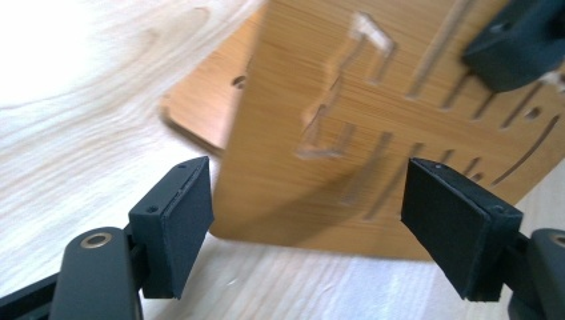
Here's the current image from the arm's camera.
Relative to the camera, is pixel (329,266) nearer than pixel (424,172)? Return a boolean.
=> False
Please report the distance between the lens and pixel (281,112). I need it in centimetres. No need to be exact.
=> ~8 cm
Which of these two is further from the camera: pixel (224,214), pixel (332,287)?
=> Pixel (332,287)
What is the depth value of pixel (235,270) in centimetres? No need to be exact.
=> ~13 cm
